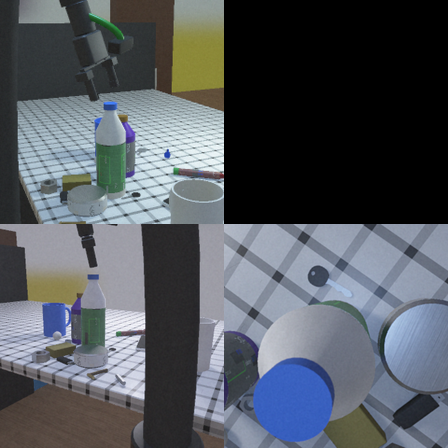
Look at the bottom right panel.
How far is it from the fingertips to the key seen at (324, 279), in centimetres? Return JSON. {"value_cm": 24.4}
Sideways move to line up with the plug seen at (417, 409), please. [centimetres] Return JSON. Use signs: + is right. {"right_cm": 10.6}
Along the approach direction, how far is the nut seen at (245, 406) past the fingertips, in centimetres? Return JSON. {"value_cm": 22.5}
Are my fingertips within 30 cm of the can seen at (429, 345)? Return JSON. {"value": true}
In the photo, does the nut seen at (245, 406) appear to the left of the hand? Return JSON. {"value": true}
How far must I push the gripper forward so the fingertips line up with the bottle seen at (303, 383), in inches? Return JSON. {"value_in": 1.1}
